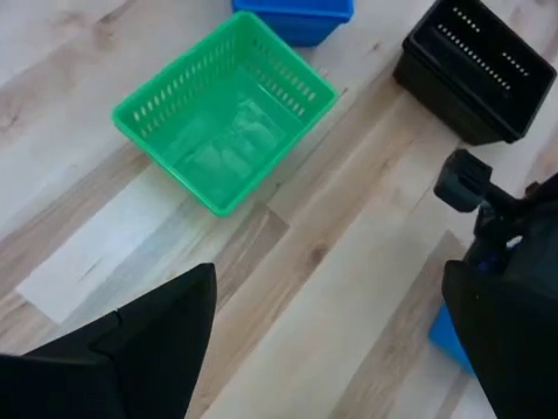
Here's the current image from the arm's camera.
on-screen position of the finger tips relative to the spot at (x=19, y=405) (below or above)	Above.
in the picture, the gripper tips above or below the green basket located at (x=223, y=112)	Below.
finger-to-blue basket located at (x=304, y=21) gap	12.7 inches.
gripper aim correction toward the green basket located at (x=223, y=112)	Left: 3.2 inches; up: 0.9 inches.
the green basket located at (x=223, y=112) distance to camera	14.3 inches.
